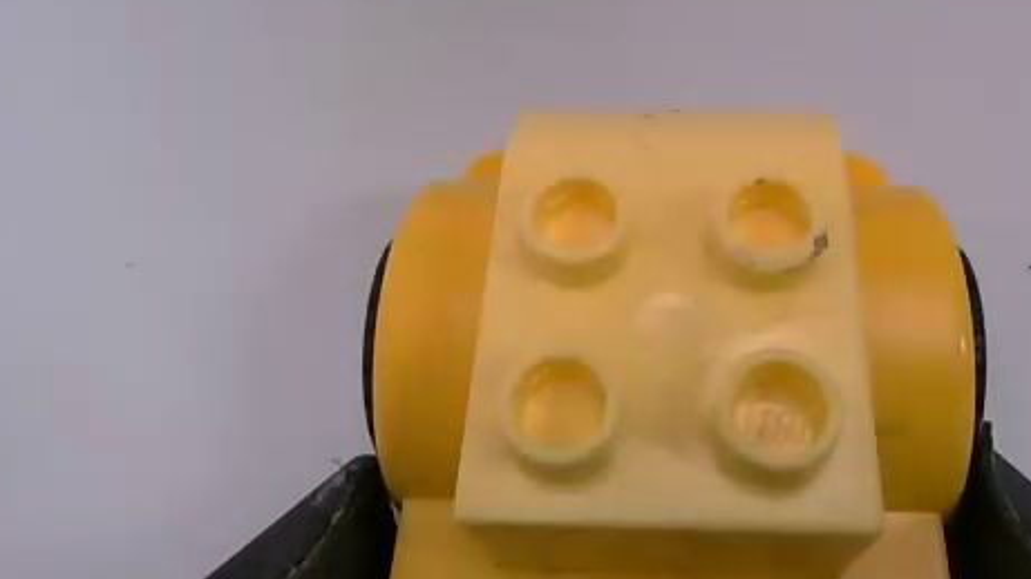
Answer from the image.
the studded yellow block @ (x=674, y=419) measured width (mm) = 33
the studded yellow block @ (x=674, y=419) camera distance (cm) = 7.1
